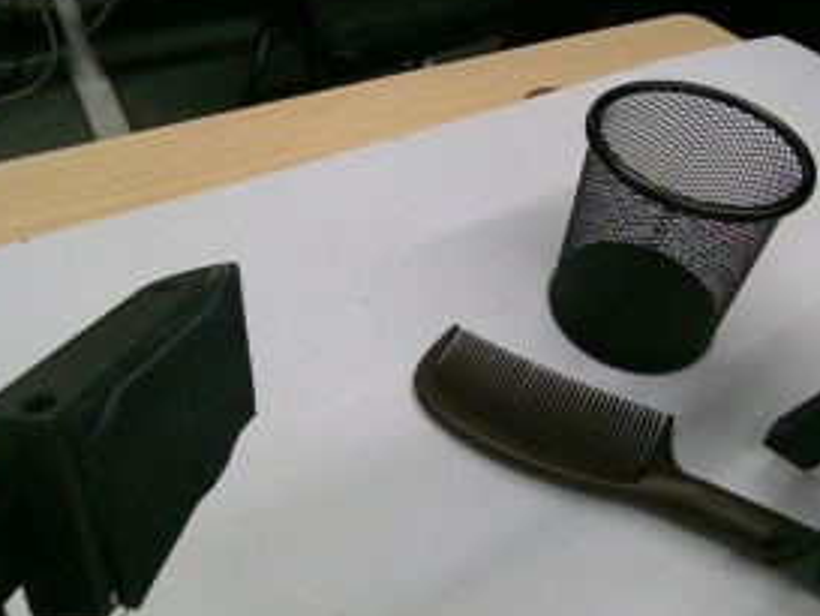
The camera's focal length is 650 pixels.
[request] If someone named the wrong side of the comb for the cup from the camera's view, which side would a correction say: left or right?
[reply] Right
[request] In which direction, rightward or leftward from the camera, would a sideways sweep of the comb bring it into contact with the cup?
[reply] Rightward
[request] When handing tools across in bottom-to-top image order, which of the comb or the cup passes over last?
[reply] The cup
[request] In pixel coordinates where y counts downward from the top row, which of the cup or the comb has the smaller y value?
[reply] The cup
